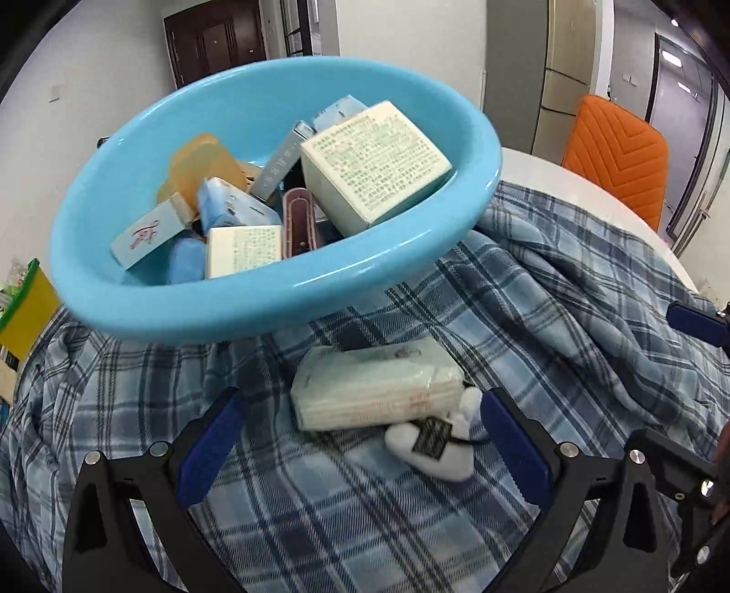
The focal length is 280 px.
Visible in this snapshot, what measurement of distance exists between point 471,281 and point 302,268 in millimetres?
147

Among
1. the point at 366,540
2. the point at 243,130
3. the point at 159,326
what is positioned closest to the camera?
the point at 159,326

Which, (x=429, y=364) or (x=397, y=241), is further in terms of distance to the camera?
(x=429, y=364)

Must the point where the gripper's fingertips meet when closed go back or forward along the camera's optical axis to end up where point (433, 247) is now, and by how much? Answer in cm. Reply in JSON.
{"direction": "back", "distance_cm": 4.6}

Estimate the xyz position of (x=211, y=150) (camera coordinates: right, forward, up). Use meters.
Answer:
(-0.100, 0.142, 0.103)

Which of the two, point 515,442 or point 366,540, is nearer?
point 515,442

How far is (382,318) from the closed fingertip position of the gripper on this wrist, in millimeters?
64

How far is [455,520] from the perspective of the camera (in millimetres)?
103

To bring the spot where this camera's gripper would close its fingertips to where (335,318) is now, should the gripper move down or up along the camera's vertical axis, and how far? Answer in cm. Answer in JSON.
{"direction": "up", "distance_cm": 2.8}

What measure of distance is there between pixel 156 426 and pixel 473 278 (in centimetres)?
24.9

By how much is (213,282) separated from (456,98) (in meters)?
0.20

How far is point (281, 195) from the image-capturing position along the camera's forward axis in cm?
21.4

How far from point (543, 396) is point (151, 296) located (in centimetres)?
20.4

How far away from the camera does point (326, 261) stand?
75 millimetres

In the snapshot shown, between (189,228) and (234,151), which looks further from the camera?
(234,151)

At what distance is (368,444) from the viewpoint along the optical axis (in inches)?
5.38

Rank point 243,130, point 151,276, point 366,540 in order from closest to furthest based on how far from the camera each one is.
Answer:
point 366,540, point 151,276, point 243,130

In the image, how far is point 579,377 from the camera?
0.489 feet

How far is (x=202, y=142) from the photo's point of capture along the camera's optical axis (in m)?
0.14

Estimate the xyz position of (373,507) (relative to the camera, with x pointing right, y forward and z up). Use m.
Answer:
(0.004, 0.112, -0.097)

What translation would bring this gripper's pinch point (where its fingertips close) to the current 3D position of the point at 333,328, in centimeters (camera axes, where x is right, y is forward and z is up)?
(-2.1, 5.4, 2.1)

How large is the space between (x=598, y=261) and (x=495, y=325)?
0.15 m

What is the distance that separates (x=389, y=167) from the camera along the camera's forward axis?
4.87 inches

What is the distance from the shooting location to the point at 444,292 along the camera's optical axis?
19.5 centimetres

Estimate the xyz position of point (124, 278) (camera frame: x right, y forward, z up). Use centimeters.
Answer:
(-14.5, 12.2, 1.8)

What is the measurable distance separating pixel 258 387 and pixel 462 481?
125 mm

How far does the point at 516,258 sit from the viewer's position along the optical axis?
19.5 centimetres
